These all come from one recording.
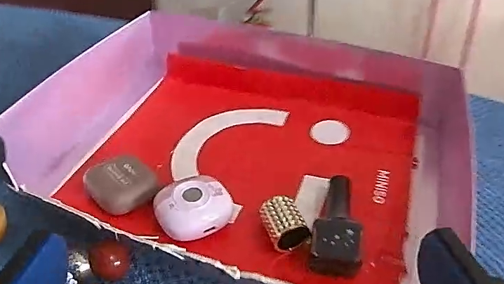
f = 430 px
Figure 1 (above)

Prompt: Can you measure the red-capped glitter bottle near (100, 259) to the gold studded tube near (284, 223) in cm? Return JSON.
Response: {"result_cm": 11.9}

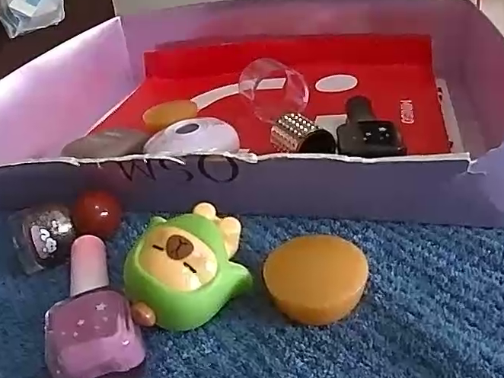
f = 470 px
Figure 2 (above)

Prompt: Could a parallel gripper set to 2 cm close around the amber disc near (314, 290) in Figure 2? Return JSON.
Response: {"result": false}

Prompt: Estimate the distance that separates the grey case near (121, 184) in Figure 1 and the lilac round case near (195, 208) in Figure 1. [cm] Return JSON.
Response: {"result_cm": 6.0}

